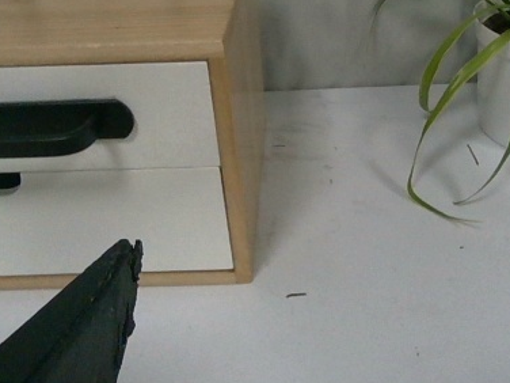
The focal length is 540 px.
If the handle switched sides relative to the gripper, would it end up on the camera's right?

yes

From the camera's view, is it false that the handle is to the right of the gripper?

yes

